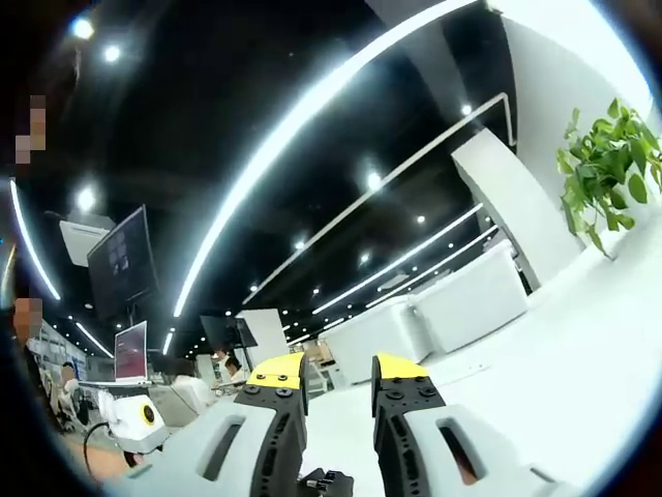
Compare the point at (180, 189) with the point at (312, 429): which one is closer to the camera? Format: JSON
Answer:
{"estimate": "point at (312, 429)"}
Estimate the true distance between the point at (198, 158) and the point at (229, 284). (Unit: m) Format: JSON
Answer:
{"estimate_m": 2.69}
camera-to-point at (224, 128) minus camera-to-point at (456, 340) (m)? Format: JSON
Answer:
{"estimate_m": 1.17}
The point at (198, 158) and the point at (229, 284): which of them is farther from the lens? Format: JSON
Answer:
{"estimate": "point at (229, 284)"}
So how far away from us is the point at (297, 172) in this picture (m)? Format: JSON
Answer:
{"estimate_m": 2.58}
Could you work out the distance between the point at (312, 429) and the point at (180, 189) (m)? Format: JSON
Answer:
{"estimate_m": 2.80}
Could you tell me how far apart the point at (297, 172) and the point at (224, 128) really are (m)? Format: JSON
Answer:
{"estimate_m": 1.07}
